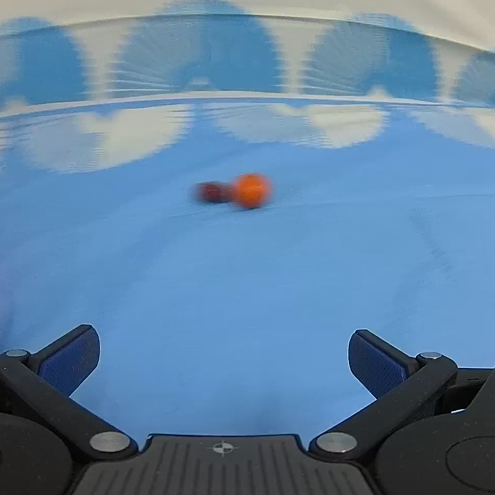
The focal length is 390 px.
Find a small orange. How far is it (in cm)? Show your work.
Position in the image: (251, 189)
Endpoints: (232, 191), (270, 191)
Apparent size = 270 - 232 = 38 px
True size ≈ 3.7 cm
Distance = focal length * true size / apparent size = 390 * 3.7 / 38 = 38.0 cm
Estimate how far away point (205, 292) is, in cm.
30.5
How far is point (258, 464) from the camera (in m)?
0.052
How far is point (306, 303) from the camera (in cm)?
28.9
